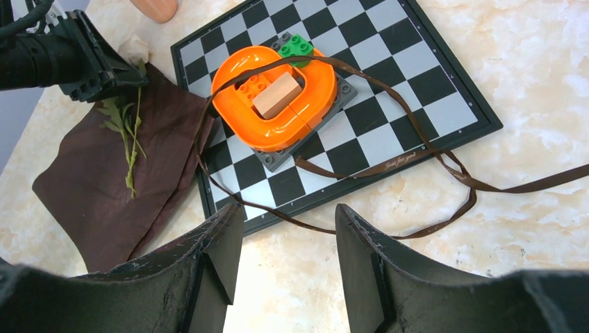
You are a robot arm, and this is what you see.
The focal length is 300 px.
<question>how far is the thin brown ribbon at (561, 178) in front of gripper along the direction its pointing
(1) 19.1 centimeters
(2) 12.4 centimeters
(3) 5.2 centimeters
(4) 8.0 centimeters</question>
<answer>(4)</answer>
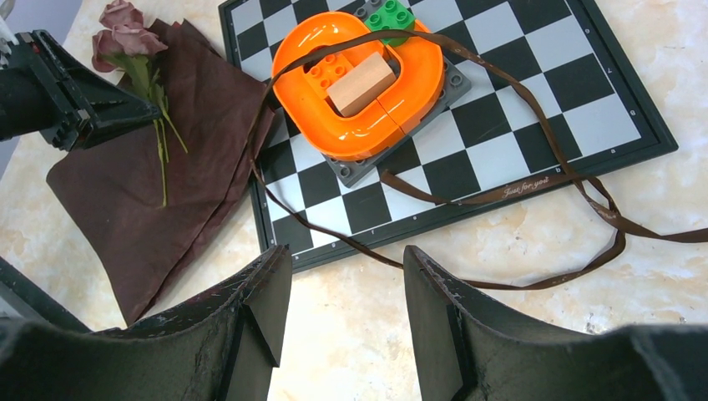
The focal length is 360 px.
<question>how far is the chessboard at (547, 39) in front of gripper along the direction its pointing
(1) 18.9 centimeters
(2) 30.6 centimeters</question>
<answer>(1)</answer>
